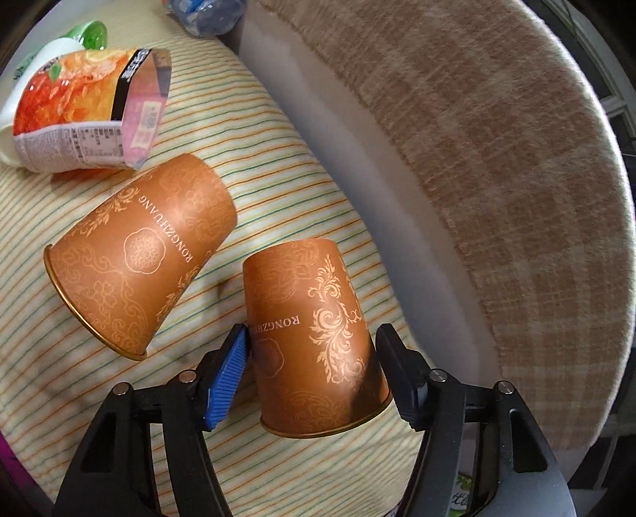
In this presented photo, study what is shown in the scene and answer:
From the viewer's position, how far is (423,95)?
104mm

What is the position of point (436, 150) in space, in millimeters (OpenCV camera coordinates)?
(72, -67, 120)

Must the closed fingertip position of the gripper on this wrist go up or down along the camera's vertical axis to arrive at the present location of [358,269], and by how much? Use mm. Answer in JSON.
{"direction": "up", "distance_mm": 33}

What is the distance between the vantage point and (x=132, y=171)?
0.397 ft

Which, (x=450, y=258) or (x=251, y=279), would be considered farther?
(x=450, y=258)

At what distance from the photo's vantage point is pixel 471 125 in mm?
94

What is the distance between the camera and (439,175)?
0.13 m

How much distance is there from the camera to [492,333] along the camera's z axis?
0.15 m

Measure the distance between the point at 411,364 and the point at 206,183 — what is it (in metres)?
0.11

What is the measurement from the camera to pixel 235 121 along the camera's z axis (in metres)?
0.16

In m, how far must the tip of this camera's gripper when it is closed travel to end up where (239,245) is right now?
0.07

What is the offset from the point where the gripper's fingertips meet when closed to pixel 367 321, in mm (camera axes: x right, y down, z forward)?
(38, 5, 41)

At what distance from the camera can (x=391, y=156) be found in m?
0.15

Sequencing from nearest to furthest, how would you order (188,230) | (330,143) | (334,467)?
(188,230)
(334,467)
(330,143)

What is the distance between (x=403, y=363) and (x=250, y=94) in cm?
22.1

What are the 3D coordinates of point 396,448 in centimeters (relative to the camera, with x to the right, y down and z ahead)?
(7.0, 15.5, 15.4)

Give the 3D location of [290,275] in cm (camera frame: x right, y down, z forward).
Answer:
(-0.9, 0.4, 9.9)

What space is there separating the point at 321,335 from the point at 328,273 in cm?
2.7

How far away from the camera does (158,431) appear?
3.99 inches

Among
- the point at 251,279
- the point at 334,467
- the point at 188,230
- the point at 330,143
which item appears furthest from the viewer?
the point at 330,143

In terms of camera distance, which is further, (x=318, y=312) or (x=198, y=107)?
(x=198, y=107)

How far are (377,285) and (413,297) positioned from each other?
0.165 feet

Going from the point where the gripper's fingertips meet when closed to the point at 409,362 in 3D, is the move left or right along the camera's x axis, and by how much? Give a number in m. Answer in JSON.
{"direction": "right", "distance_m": 0.034}

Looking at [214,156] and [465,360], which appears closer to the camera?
[214,156]

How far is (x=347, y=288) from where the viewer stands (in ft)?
0.35

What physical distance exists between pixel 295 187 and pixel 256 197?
0.03 m

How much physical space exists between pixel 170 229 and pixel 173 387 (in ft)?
0.19
